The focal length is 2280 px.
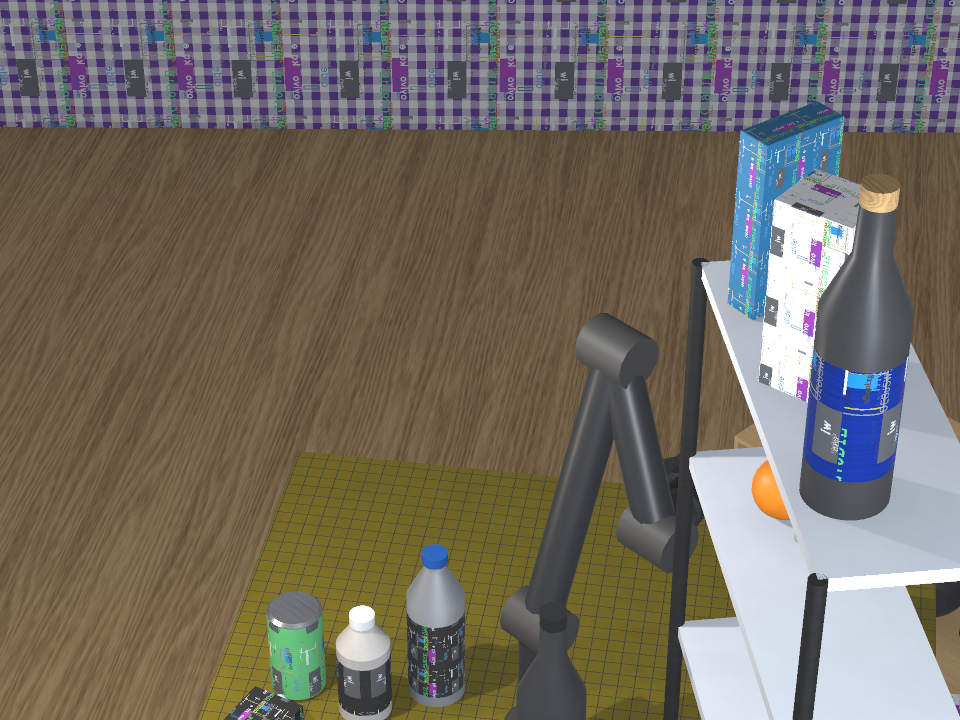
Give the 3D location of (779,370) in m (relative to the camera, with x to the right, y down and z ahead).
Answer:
(0.266, 0.009, 2.023)

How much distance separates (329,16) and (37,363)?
119.4 cm

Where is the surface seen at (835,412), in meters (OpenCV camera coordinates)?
(0.286, 0.042, 1.830)

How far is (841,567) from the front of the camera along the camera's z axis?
1.837 metres

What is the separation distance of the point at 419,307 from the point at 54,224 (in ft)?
3.007

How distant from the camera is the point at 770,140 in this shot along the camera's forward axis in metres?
2.026

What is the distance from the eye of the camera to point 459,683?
2716 millimetres

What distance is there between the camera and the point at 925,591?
2.890m

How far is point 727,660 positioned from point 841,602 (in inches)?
11.77

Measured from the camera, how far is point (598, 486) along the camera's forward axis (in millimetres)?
2483

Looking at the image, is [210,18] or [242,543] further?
[210,18]

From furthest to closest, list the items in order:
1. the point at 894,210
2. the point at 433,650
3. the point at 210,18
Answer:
the point at 210,18
the point at 433,650
the point at 894,210

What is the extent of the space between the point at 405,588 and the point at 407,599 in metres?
0.241

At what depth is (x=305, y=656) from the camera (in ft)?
8.810

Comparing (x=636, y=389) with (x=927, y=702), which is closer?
(x=927, y=702)

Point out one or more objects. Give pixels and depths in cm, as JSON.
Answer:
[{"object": "can", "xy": [296, 645], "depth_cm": 267.2}]

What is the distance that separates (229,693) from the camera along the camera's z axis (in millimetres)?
2738

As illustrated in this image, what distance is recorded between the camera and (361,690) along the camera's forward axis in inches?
104.79
